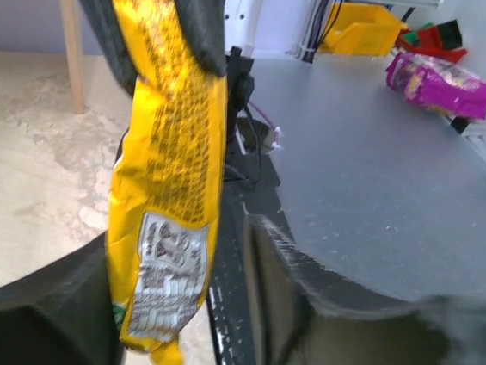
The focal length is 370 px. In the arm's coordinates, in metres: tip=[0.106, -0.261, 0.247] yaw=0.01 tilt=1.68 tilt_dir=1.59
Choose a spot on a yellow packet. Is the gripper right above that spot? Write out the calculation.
Yellow packet: pixel (169, 167)
Spot straight below the gripper: (194, 224)
Error right in the picture ≈ -0.009 m
Error up in the picture ≈ -0.025 m, after correcting for the viewing angle (in raw pixels, the point is above the landing spot)
Picture right, in the arm's axes = (cos(yaw), sin(yaw)) = (cos(0.01), sin(0.01)) = (1.000, 0.010)
Picture up, in the arm's axes = (-sin(yaw), cos(yaw)) = (-0.010, 1.000)
Move = error right × picture right + error up × picture up = -0.009 × (1.000, 0.010) + (-0.025) × (-0.010, 1.000) = (-0.009, -0.025) m
Target = tip + move = (0.106, -0.261) + (-0.009, -0.025) = (0.097, -0.286) m
Distance to move = √((-0.009)² + (-0.025)²) = 0.027 m
Lined up (within 0.02 m)? 0.027 ≥ 0.02, so no
